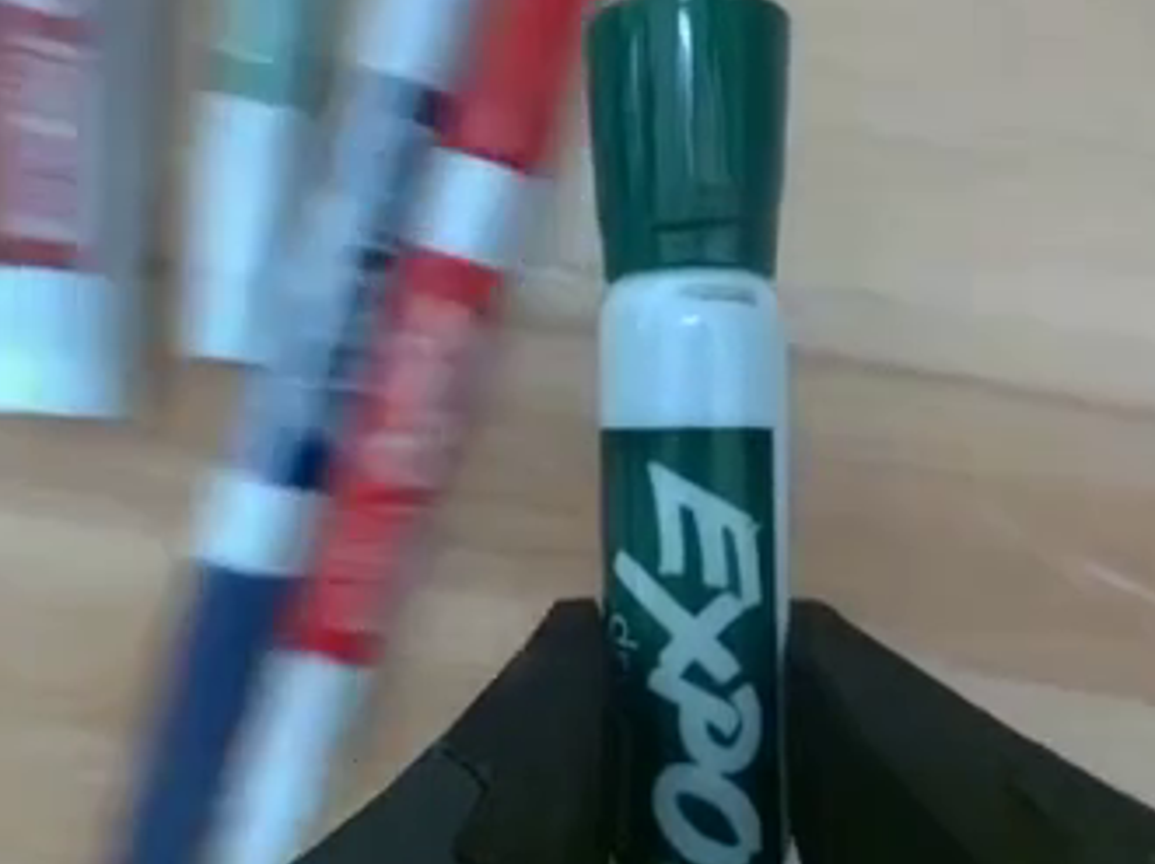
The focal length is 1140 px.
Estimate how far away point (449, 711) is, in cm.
13.8
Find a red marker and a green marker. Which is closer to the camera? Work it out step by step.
Red marker: at (491, 155), depth ≈ 12.8 cm
Green marker: at (694, 40), depth ≈ 9.4 cm
Depths: 9.4 < 12.8
Closer to the camera: green marker
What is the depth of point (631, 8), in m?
0.096
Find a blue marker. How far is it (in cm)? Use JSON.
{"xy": [250, 529], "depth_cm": 12.9}
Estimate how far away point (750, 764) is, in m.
0.093
